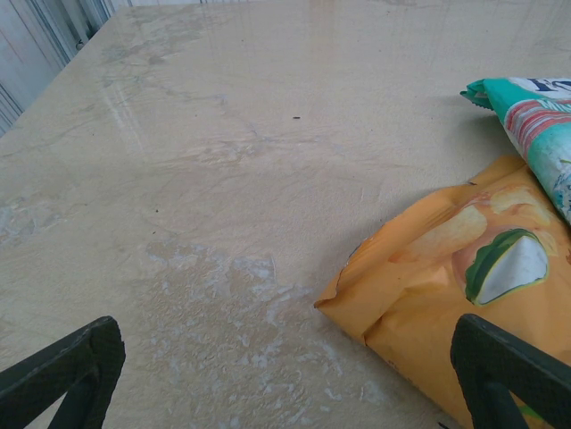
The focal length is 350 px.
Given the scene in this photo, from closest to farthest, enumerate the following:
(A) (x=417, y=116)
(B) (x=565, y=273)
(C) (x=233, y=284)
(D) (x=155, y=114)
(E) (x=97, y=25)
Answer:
1. (B) (x=565, y=273)
2. (C) (x=233, y=284)
3. (A) (x=417, y=116)
4. (D) (x=155, y=114)
5. (E) (x=97, y=25)

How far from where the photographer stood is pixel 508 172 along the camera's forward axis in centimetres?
19.6

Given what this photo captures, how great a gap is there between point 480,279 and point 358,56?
0.242 meters

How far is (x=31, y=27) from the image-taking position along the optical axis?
1.211 ft

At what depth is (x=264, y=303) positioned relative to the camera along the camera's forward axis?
0.167 metres

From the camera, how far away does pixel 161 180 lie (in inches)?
8.88

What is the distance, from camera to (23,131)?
10.75 inches

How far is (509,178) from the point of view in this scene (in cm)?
17.9

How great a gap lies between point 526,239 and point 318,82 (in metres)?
0.204

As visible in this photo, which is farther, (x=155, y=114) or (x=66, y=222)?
(x=155, y=114)

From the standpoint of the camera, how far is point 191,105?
0.276 meters

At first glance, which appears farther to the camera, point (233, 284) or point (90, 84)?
point (90, 84)

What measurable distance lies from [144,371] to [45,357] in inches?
3.68

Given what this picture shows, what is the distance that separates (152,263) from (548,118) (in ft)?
0.730

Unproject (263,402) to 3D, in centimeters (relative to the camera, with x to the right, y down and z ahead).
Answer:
(-0.7, 7.7, 14.1)

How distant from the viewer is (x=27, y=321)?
171 millimetres

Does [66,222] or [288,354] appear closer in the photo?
[288,354]

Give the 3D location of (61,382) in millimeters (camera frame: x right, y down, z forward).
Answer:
(-44, 34, 69)

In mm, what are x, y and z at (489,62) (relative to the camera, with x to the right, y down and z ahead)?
(171, -124, 284)

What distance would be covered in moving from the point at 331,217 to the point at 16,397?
158mm

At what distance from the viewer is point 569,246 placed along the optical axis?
0.462 ft

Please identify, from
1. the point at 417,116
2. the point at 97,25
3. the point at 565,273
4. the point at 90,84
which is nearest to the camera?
the point at 565,273

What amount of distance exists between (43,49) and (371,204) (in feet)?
1.331
